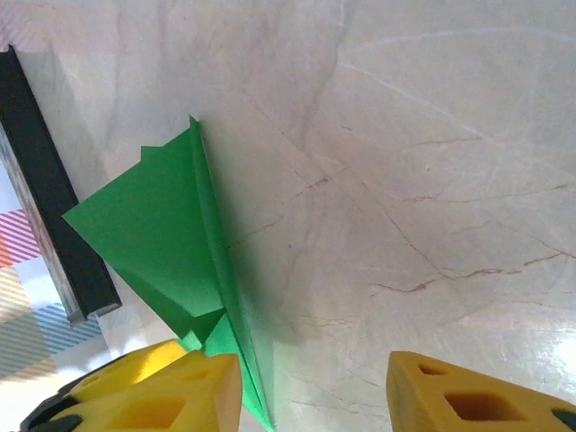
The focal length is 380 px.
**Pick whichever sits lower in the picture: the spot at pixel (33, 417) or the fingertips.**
the spot at pixel (33, 417)

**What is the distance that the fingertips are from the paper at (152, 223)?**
0.141m

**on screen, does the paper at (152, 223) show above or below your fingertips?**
above

